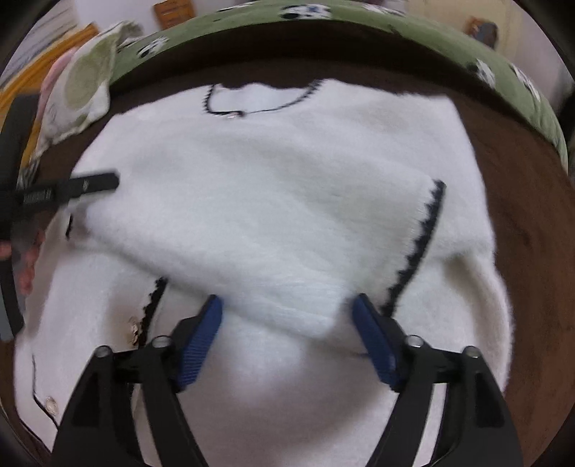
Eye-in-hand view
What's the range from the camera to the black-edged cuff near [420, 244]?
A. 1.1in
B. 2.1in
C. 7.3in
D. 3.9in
D.
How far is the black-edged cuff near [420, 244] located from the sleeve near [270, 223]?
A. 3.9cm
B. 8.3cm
B.
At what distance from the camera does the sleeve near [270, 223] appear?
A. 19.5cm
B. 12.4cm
B.
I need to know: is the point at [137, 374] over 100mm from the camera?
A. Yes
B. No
B.
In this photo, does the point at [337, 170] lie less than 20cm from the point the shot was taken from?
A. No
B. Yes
B.
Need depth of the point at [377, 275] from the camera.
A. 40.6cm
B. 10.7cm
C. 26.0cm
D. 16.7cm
B.
